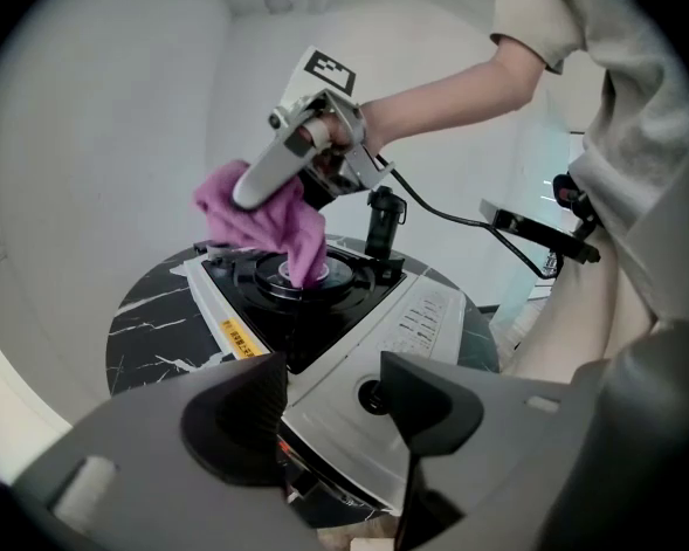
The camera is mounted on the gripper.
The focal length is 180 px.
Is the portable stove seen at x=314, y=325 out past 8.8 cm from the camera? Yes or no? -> yes
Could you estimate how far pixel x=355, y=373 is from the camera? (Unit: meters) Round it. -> It's about 0.11 m away.
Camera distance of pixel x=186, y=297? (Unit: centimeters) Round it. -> I'd estimate 25 cm.
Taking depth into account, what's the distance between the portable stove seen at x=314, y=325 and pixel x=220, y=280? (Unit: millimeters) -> Roughly 126 mm.
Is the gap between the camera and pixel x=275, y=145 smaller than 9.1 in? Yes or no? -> yes
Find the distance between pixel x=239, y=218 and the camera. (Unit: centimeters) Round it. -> Close to 12 cm.
